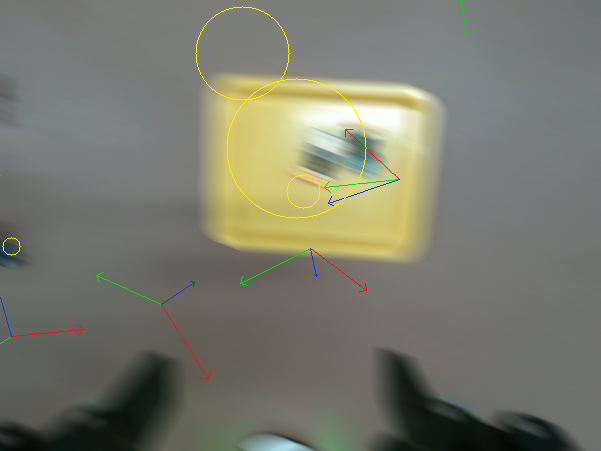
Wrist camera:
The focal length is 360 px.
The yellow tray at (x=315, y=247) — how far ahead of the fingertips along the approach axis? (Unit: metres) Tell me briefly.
0.424 m in the pointing direction.

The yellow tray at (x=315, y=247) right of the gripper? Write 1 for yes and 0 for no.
1

